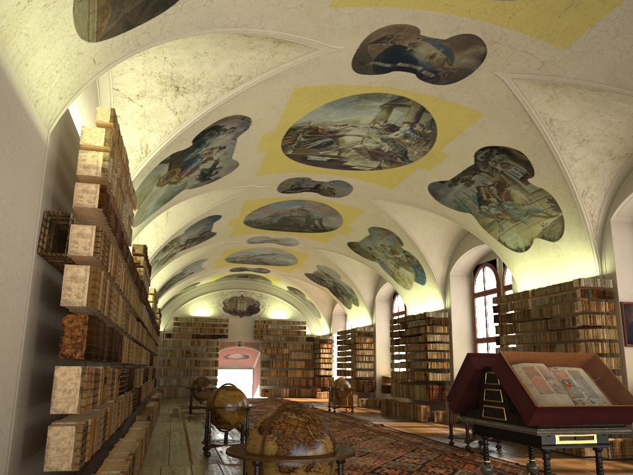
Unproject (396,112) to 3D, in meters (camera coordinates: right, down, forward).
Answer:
(1.82, -3.10, 12.46)

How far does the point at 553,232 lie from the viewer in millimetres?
13892

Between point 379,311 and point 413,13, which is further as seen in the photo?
point 379,311

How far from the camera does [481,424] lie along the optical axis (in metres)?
6.38

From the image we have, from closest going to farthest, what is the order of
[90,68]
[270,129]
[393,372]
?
[90,68] → [270,129] → [393,372]

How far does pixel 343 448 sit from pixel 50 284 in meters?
4.11

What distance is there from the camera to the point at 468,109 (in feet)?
39.0

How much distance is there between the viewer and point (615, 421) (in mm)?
5675

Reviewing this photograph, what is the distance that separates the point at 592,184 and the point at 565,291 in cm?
260

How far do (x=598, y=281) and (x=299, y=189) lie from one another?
30.3ft

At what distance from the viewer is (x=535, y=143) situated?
39.8 ft

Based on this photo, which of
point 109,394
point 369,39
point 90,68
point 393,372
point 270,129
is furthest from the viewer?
point 393,372

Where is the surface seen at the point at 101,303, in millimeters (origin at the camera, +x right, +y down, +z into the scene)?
(-2524, 650, 6421)

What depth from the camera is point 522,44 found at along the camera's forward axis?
959 cm

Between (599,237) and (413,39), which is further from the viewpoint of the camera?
(599,237)

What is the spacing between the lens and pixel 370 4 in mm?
8592

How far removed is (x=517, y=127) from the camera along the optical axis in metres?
11.9

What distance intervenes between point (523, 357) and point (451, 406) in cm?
138

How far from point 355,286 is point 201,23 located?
21.0 m

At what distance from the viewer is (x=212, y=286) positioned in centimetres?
3575

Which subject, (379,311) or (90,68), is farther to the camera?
(379,311)

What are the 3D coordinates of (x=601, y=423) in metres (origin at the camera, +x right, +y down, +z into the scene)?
(2.94, 1.81, 5.65)

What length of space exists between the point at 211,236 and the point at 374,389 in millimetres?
11466
